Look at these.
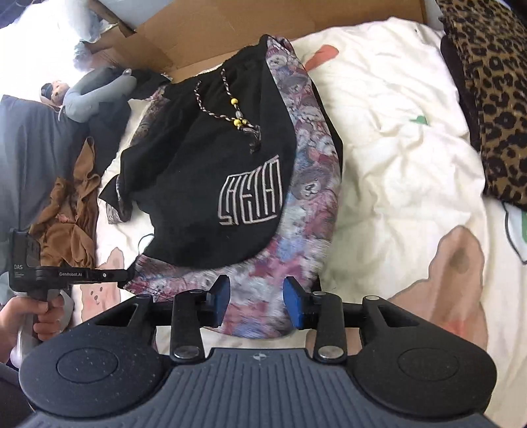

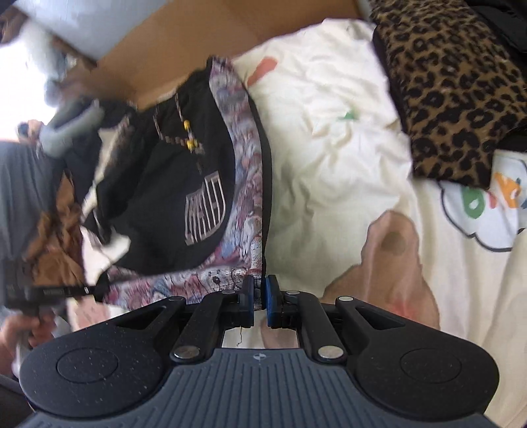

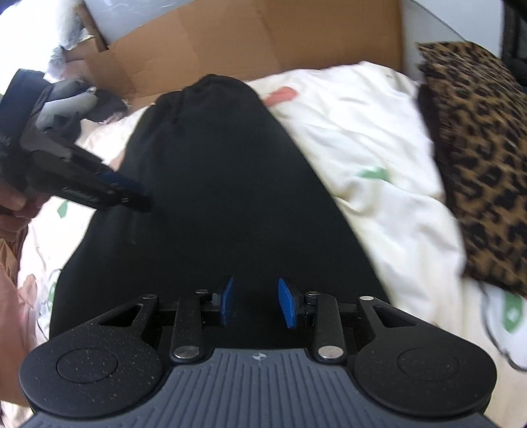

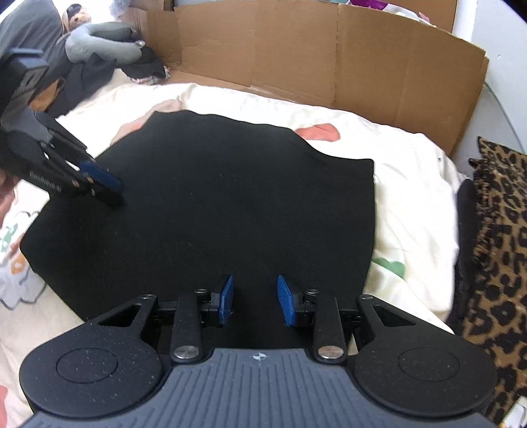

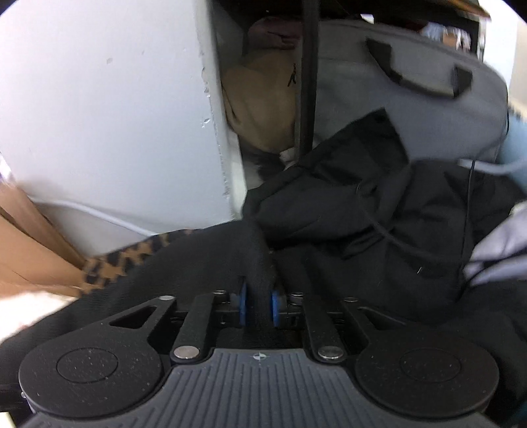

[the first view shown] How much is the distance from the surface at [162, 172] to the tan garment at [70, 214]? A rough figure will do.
49 cm.
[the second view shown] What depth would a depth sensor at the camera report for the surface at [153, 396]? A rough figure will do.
4 cm.
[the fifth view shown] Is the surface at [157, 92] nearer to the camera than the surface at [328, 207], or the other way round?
The surface at [157, 92].
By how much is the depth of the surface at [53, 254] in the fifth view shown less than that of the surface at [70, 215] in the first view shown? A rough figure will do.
39 cm.
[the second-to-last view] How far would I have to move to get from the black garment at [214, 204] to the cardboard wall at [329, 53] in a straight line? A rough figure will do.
35 cm.
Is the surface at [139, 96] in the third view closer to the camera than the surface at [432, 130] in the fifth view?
No.
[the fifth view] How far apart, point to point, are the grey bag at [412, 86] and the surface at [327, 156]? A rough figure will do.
16 cm.
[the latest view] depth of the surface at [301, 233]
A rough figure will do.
23 cm.
